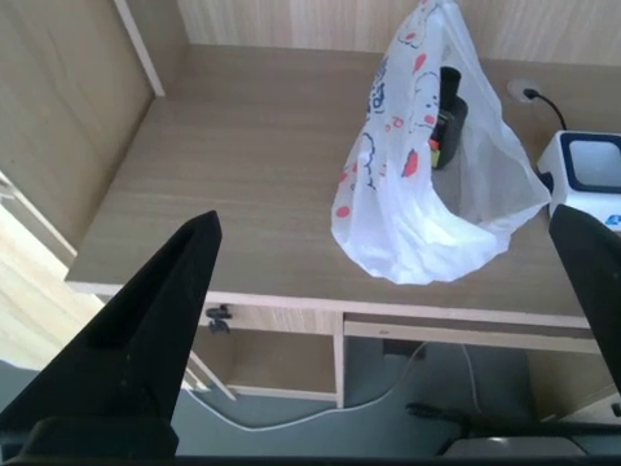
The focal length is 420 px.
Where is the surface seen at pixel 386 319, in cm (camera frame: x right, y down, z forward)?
(9.3, 10.8, 53.7)

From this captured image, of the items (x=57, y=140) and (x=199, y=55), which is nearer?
(x=57, y=140)

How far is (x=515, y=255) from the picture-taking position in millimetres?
477

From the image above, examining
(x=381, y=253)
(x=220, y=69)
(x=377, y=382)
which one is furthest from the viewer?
(x=377, y=382)

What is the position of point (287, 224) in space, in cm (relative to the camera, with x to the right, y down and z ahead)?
(-2.8, -1.0, 51.5)

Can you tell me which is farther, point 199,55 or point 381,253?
point 199,55

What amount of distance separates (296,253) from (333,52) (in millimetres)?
391

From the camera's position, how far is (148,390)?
0.090 meters

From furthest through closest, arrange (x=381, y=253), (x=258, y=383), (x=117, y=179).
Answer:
(x=258, y=383)
(x=117, y=179)
(x=381, y=253)

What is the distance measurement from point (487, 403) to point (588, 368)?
30.0 centimetres

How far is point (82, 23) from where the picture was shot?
1.678 feet

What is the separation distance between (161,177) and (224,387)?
0.569 meters

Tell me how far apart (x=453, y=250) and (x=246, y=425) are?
81.8 centimetres

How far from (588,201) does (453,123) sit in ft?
0.565

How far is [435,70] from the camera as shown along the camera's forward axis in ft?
1.423

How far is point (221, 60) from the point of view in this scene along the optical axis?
71.1 centimetres

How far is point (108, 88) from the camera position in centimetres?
56.8

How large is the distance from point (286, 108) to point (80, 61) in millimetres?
258

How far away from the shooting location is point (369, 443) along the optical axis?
0.985 m

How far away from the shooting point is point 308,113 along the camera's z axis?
63.0 centimetres

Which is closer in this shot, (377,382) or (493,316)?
(493,316)

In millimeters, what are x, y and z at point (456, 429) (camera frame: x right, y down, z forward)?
(339, 460, 989)

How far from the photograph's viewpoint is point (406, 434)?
3.249 ft
